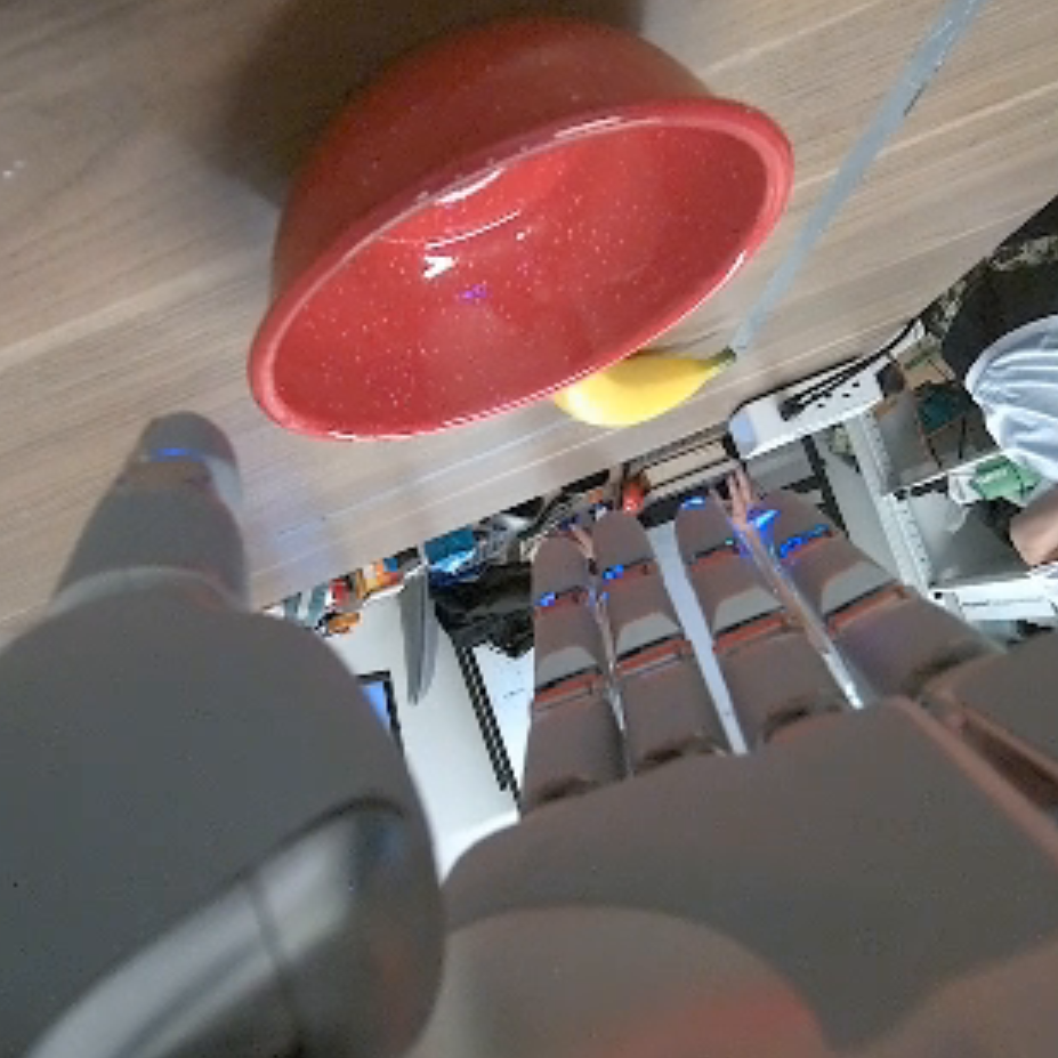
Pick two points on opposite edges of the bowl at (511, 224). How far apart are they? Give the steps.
Actual size ≈ 11.8 cm
Edges: (253, 339), (731, 100)
Size in pixels = √((731 - 253)² + (339 - 100)²) = 534 px
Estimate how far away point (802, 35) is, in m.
0.246
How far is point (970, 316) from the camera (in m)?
1.448
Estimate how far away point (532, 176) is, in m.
0.258
